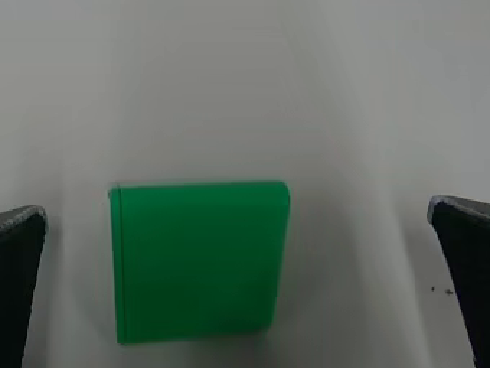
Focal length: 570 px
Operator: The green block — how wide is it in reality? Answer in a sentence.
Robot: The true width of the green block is 3.1 centimeters.
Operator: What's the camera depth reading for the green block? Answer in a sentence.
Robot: The distance from the camera to the green block is 10.0 centimeters.
